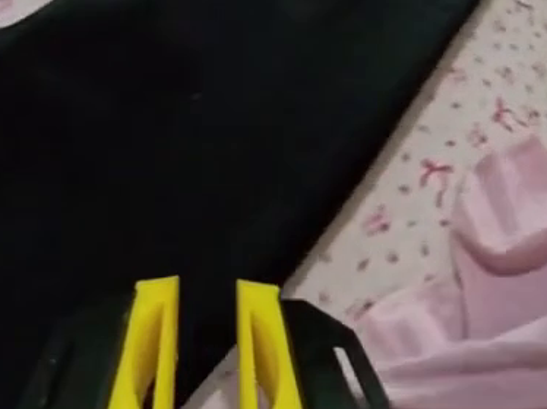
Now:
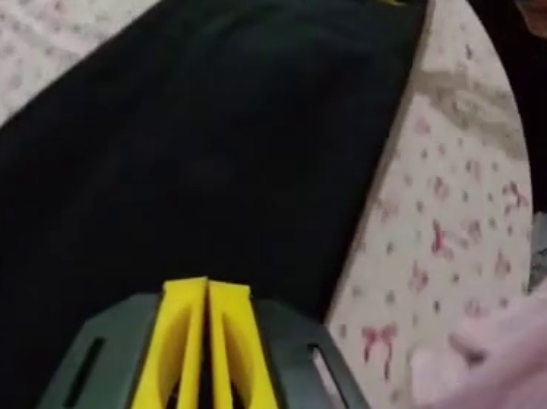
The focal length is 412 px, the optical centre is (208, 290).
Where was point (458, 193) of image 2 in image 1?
[522, 84]
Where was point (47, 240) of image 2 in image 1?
[159, 30]
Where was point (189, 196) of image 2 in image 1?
[288, 18]
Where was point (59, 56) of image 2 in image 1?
out of view
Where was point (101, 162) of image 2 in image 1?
out of view
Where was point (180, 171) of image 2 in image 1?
[282, 0]
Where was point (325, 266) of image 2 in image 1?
[397, 97]
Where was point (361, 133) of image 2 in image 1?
[443, 10]
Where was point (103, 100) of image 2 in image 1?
out of view
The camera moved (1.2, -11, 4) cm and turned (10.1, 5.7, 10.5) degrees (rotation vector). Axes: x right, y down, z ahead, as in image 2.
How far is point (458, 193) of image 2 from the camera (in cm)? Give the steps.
In image 1: (522, 84)
Lens distortion: too large to triangulate
Estimated depth ≈ 34.2 cm
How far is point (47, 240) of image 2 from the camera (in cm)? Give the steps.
In image 1: (159, 30)
Lens distortion: too large to triangulate
Estimated depth ≈ 28.7 cm
